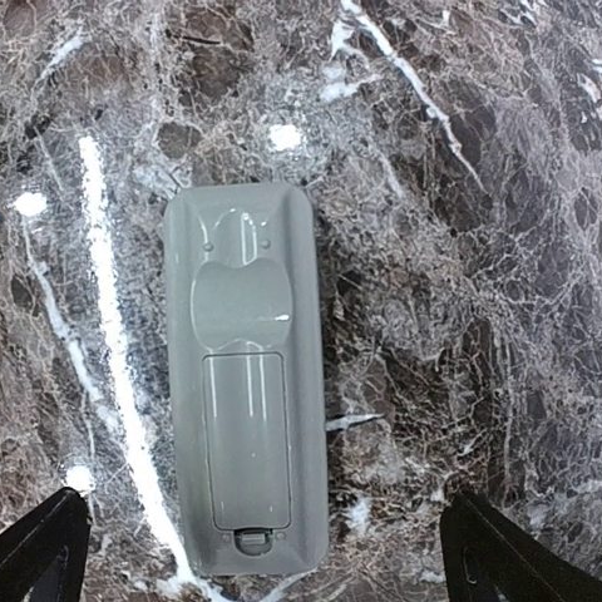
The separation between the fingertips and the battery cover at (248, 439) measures 3.3cm.
